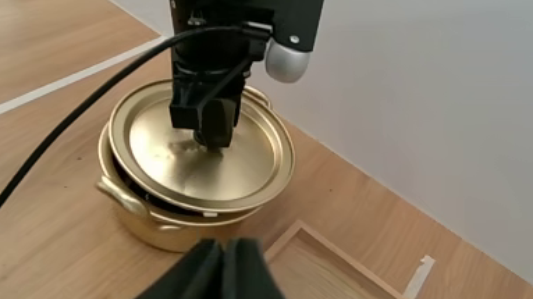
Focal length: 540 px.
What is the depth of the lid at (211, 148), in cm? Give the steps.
Physical size ≈ 16.8 cm
Edges: (110, 134), (294, 161)
Size in the image = √((294 − 110)² + (161 − 134)²) = 186 px
Distance from the camera = focal length × physical size ÷ size in the image = 540 × 16.8 ÷ 186 = 48.8 cm
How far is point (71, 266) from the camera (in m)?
0.46
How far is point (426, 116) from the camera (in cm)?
58.5
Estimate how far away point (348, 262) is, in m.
0.52
